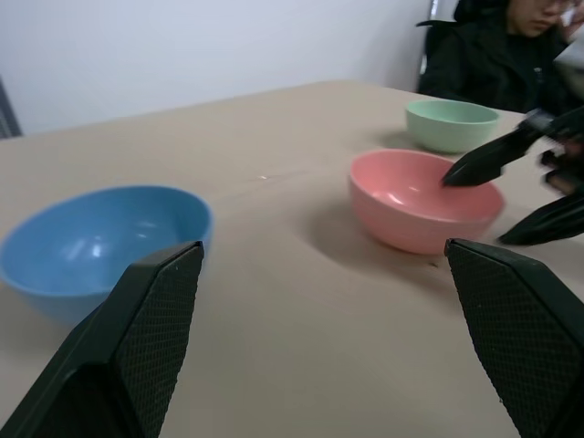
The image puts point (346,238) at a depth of 32.5 centimetres.
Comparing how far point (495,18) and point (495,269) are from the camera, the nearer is point (495,269).
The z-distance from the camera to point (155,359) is 7.0 centimetres.
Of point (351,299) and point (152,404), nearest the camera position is point (152,404).
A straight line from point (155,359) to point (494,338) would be 7.2 centimetres long.
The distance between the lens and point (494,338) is 8.0 centimetres.
